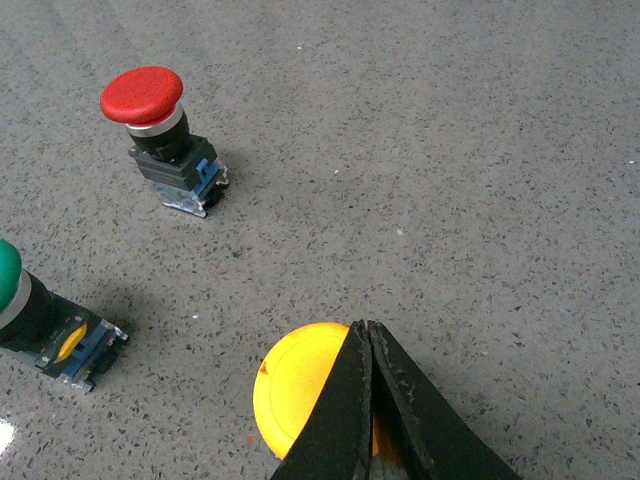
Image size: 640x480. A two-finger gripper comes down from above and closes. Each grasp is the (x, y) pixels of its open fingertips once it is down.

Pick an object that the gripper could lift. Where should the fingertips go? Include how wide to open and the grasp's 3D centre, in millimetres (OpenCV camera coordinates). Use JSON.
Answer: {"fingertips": [[109, 162], [217, 113]], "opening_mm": 61, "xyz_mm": [-81, -56, 208]}

